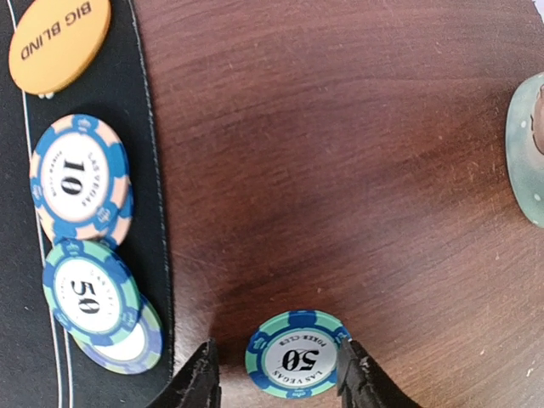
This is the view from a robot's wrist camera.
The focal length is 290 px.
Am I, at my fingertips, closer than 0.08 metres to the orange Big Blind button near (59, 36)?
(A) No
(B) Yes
A

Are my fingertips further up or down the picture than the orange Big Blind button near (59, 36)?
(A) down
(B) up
A

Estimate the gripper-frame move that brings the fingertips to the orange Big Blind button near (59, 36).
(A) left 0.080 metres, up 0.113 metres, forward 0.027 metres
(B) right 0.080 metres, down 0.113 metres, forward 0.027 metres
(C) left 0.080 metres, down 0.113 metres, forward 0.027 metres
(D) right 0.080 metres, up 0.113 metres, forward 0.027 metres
A

